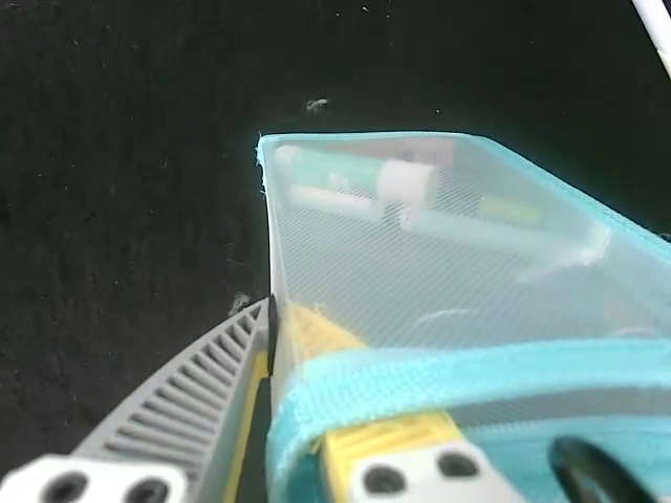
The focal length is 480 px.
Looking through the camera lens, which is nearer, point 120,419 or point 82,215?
point 120,419

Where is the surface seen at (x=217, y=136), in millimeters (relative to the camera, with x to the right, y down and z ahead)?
(-61, -62, 277)

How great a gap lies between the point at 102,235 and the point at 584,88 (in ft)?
0.97

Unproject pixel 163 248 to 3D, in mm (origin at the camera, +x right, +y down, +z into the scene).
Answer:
(-94, 3, 280)

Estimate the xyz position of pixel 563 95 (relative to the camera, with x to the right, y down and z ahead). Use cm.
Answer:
(14.3, -8.8, 28.4)

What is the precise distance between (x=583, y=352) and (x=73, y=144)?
0.27 m

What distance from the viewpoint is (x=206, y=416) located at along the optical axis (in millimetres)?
93

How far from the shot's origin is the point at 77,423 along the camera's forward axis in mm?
285

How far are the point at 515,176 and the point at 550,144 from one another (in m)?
0.05

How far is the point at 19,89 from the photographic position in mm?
270

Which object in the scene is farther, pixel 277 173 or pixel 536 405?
pixel 277 173

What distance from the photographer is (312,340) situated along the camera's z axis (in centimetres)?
11.4

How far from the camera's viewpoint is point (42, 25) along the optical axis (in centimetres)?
26.8

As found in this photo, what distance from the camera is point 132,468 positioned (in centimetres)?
7.5

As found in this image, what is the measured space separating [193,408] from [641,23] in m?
0.33

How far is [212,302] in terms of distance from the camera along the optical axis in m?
0.28

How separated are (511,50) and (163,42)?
20.1cm

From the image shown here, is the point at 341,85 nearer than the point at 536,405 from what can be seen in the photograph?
No

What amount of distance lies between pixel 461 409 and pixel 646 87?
280mm

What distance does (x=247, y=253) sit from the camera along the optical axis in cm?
28.2

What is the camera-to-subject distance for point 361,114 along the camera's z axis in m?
0.28
